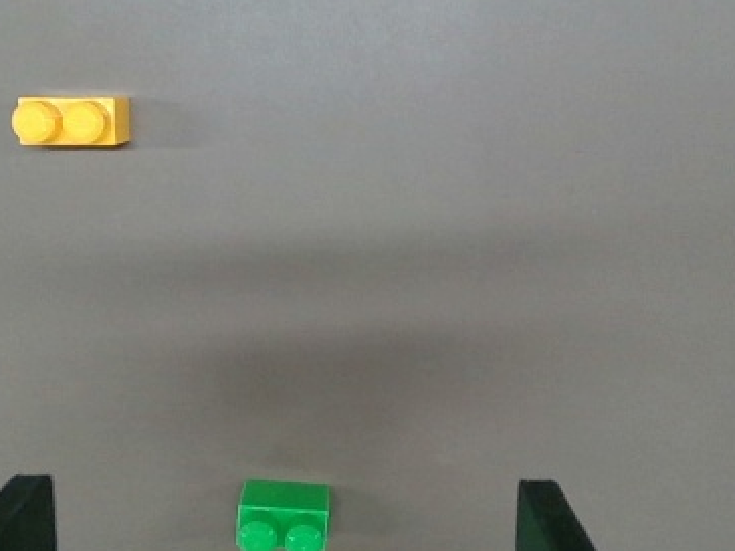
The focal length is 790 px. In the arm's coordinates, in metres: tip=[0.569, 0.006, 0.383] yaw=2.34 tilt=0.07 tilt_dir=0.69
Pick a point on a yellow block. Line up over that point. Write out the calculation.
Yellow block: pixel (47, 122)
Going straight down, the gripper lands at: (328, 198)
Gap right in the picture: about -0.174 m
Gap up in the picture: about 0.061 m
Picture right, in the arm's axes = (cos(yaw), sin(yaw)) = (cos(2.34), sin(2.34)) = (-0.696, 0.718)
Picture up, in the arm's axes = (-sin(yaw), cos(yaw)) = (-0.718, -0.696)
Move = gap right * picture right + gap up * picture up = -0.174 * (-0.696, 0.718) + 0.061 * (-0.718, -0.696) = (0.077, -0.167) m
New position = tip + move = (0.569, 0.006) + (0.077, -0.167) = (0.646, -0.161) m
Length of the move = sqrt(0.077^2 + (-0.167)^2) = 0.184 m
Already lined up (within 0.02 m)? 0.184 >= 0.02, so no
